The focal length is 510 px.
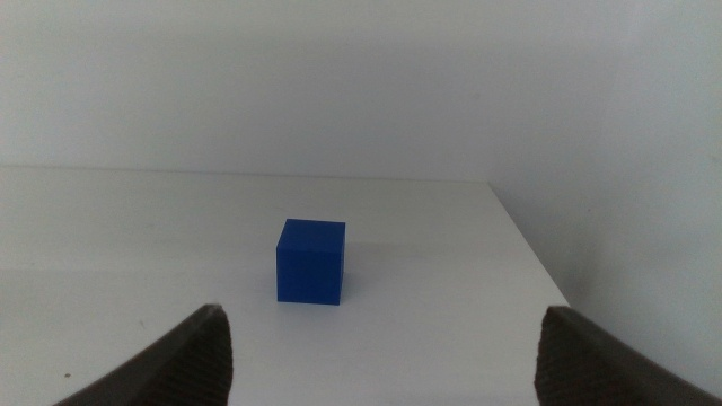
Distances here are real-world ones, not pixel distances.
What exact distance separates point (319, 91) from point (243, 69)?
9.3cm

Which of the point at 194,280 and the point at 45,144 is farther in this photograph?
the point at 45,144

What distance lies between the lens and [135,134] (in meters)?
0.632

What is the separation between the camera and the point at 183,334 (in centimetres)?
9.7

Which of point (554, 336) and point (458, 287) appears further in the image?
point (458, 287)

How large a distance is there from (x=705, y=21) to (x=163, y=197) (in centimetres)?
57.9

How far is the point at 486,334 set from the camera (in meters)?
0.403

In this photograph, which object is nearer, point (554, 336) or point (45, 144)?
point (554, 336)

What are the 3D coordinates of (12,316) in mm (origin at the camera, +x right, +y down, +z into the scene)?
(-253, 83, 372)

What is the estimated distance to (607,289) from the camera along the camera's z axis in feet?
2.062

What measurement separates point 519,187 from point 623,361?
624mm

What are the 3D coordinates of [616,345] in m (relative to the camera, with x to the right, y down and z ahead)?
(0.048, 0.027, 0.096)

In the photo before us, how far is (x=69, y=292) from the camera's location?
1.311ft

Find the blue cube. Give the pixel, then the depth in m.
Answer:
(310, 262), 0.395 m

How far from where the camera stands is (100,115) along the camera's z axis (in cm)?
62.0

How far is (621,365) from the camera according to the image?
8.8cm

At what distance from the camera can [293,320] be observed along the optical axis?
395mm

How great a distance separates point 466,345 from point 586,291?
0.364 m
